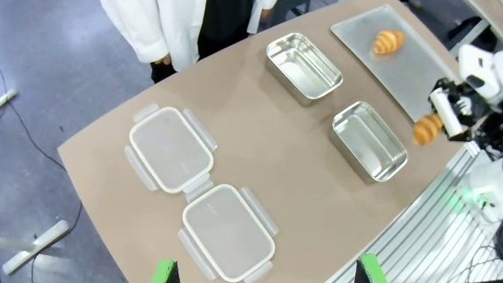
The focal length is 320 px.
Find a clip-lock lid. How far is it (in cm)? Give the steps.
Location: (166, 143)
Edges: (146, 167), (194, 131)
Apparent size = sqrt((194 - 146)**2 + (167 - 131)**2) = 60 px
Physical size ~ 13.0 cm
Depth = focal length * physical size / apparent size = 320 * 13.0 / 60 = 69.3 cm
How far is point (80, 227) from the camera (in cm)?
139.6
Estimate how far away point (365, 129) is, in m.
0.759
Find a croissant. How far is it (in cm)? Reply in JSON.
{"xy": [388, 42], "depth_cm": 83.1}
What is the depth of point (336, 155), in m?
0.733
